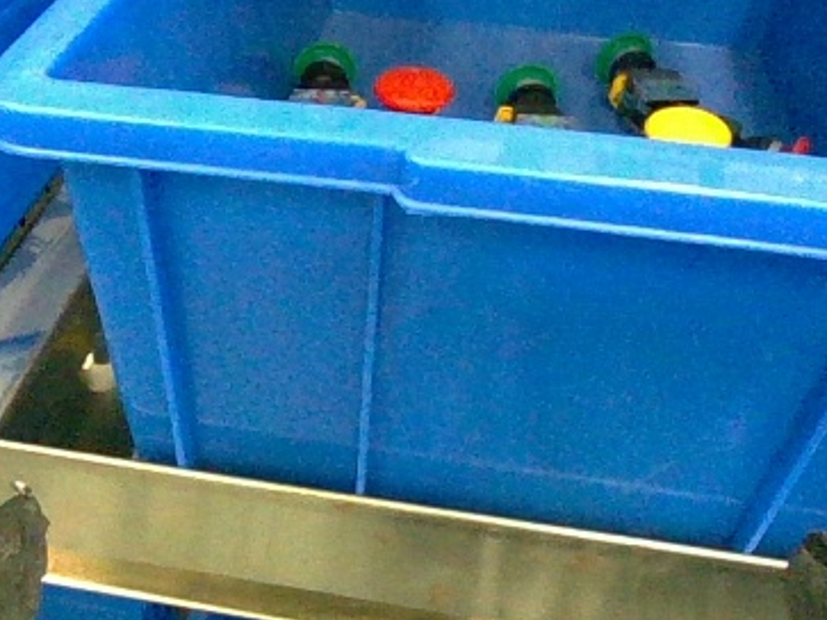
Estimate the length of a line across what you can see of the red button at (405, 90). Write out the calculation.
True size ≈ 4.9 cm
Edge pixels: (374, 90), (454, 90)
Apparent size = 454 - 374 = 80 px
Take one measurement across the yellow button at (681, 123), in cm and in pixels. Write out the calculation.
True size ≈ 4.5 cm
Edge pixels: (648, 120), (730, 129)
Apparent size = √((730 - 648)² + (129 - 120)²) = 82 px
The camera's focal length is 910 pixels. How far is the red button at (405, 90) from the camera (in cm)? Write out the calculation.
Depth = focal length × true size / apparent size = 910 × 4.9 / 80 = 55.7 cm
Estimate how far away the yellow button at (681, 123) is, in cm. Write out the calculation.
Depth = focal length × true size / apparent size = 910 × 4.5 / 82 = 49.9 cm
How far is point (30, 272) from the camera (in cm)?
43.5
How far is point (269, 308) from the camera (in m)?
0.278
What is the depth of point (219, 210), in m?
0.253
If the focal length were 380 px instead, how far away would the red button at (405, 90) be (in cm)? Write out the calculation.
Depth = focal length × true size / apparent size = 380 × 4.9 / 80 = 23.3 cm
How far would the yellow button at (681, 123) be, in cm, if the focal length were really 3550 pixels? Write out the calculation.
Depth = focal length × true size / apparent size = 3550 × 4.5 / 82 = 194.8 cm
